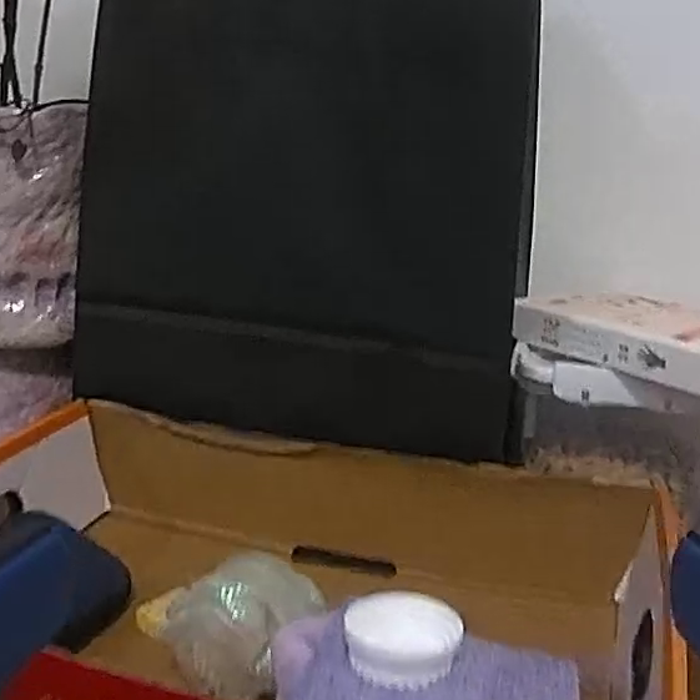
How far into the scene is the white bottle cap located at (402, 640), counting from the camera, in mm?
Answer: 301 mm.
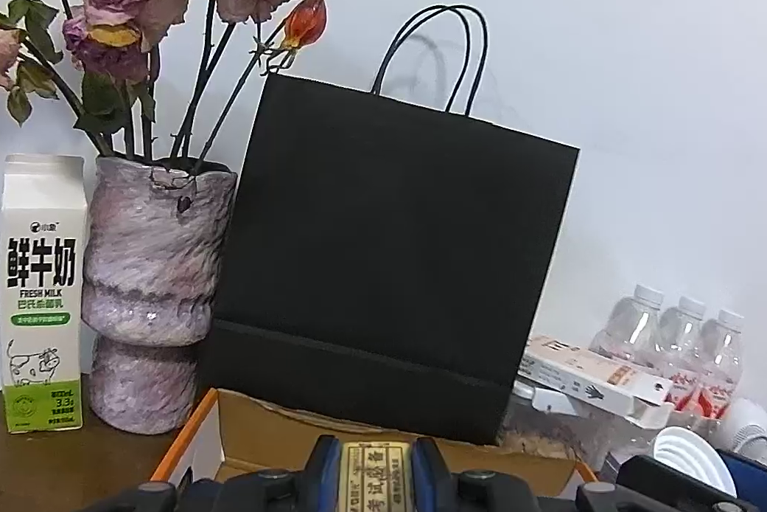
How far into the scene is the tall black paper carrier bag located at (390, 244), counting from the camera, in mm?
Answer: 420 mm.
